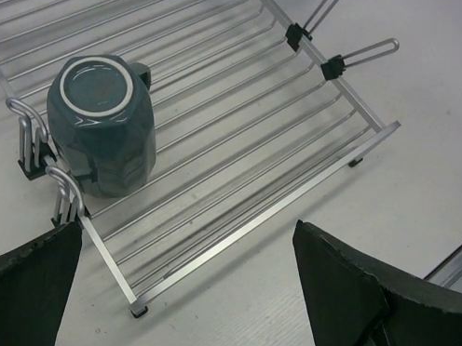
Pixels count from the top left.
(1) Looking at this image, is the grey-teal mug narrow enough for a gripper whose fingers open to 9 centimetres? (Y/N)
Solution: Y
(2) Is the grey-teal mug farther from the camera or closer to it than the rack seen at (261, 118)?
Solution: closer
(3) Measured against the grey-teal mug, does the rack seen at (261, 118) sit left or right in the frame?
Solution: right
